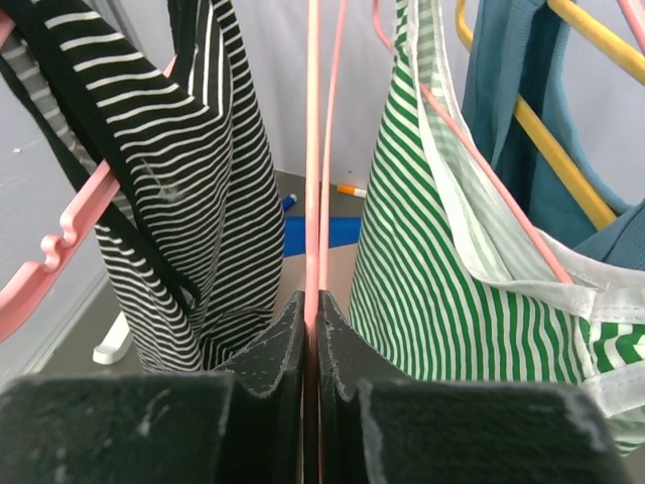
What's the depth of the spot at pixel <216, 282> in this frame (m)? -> The estimated depth of the spot at pixel <216, 282> from the camera is 0.398 meters.
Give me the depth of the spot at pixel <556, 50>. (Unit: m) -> The range from the camera to the spot at pixel <556, 50> is 0.211 meters.
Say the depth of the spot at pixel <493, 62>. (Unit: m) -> In this image, the depth of the spot at pixel <493, 62> is roughly 0.259 meters.
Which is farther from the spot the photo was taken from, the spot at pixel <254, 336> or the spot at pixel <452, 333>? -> Between the spot at pixel <254, 336> and the spot at pixel <452, 333>, the object deeper in the scene is the spot at pixel <254, 336>.
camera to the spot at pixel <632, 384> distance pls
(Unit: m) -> The z-distance from the camera to the spot at pixel <632, 384> is 0.123 meters.
